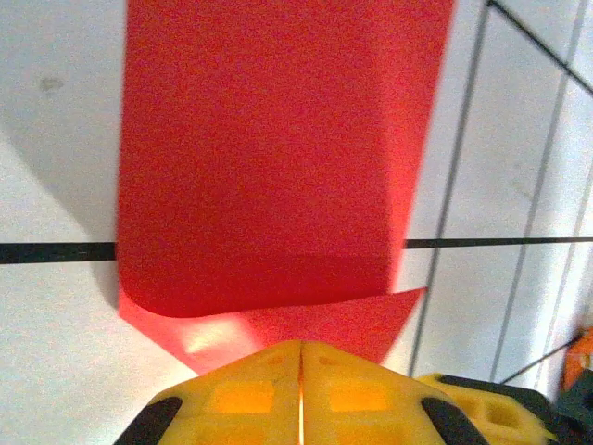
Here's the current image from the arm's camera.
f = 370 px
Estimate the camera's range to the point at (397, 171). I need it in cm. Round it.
13 centimeters
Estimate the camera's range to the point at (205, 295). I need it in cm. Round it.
9 centimeters
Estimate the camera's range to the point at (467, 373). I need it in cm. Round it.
21 centimeters
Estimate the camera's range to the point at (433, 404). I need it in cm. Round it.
6 centimeters
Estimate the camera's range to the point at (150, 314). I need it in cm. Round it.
9 centimeters
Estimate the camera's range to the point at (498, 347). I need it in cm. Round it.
23 centimeters
